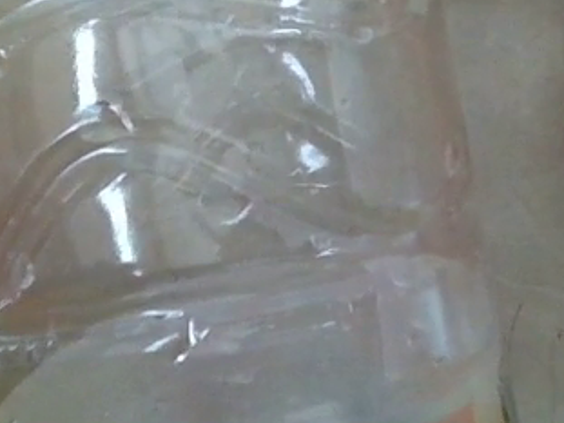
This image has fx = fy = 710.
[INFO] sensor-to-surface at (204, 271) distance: 0.070 meters
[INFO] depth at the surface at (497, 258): 0.121 meters
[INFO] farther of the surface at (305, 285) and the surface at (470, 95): The surface at (470, 95)
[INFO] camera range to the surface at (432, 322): 0.072 meters
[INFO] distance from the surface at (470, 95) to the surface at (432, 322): 0.056 meters
